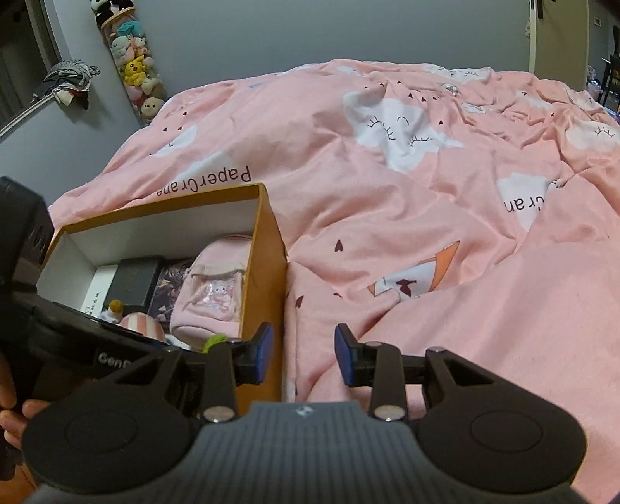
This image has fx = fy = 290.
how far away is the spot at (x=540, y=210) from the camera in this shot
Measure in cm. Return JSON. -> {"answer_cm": 28.5}
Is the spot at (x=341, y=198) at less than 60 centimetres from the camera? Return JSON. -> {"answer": true}
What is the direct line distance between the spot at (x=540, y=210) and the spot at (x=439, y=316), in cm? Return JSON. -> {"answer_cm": 26.1}
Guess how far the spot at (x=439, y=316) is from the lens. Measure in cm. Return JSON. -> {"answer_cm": 18.4}
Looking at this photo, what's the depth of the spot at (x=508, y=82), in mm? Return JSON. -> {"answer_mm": 593}
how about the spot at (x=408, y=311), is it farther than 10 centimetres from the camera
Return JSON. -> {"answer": true}
